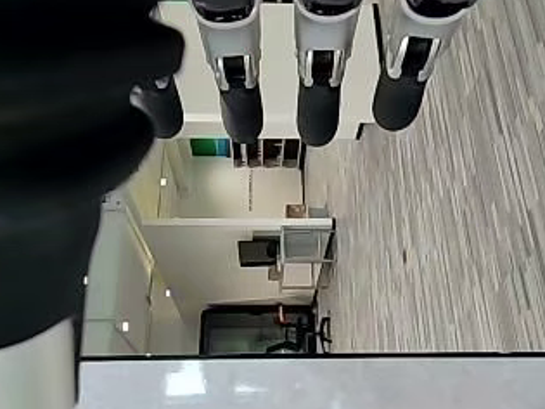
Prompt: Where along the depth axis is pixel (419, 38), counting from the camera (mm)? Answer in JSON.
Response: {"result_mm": 145}

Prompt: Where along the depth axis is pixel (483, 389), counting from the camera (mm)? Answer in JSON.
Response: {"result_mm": 557}

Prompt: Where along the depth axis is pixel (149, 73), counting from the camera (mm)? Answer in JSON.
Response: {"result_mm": 64}

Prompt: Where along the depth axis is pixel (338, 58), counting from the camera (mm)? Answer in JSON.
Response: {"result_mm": 178}

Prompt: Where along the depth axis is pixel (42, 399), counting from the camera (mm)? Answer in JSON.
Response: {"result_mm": 67}

